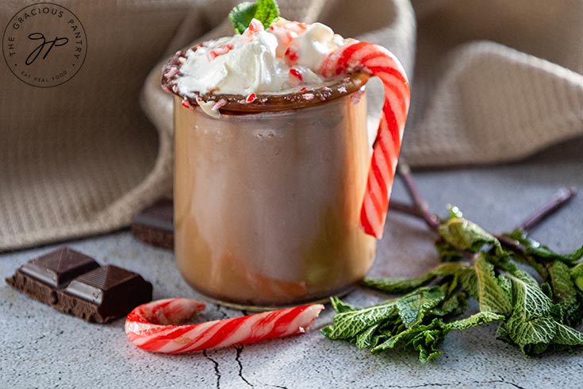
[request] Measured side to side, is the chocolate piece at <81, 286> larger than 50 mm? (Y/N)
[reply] N.
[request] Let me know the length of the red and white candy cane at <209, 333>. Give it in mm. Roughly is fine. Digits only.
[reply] 73
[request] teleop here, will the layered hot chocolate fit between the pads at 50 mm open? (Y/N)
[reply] N.
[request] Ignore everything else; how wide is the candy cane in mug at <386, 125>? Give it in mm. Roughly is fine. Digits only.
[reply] 38
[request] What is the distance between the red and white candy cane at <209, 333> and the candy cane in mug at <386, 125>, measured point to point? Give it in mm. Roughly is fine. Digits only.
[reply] 108
